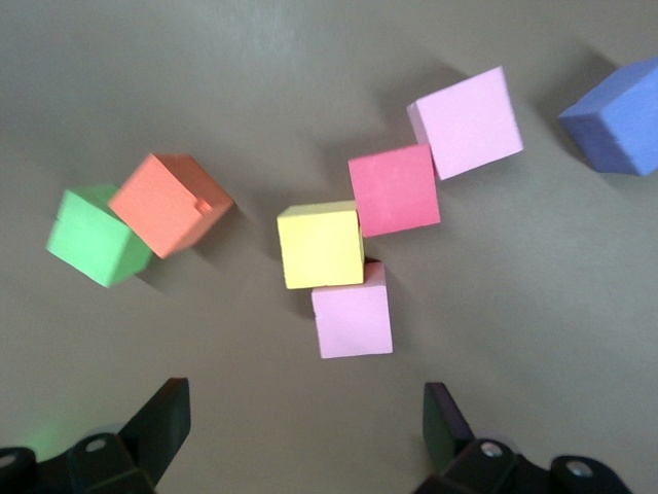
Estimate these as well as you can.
the surface at (x=636, y=211) distance from lens ... 34 cm
distant one of the surface at (x=199, y=38), the surface at (x=628, y=111) ... the surface at (x=199, y=38)
the surface at (x=366, y=54) depth (from camera) ... 33 cm
